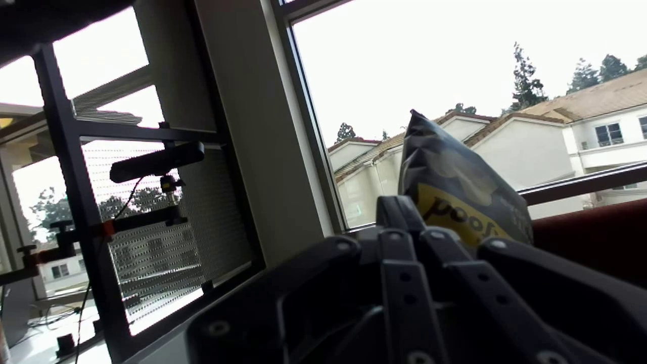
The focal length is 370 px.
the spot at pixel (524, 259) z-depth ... 113 mm
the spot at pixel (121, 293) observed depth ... 836 mm
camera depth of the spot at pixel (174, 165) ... 694 mm
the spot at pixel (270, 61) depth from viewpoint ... 1361 mm
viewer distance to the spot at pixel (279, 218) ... 1396 mm
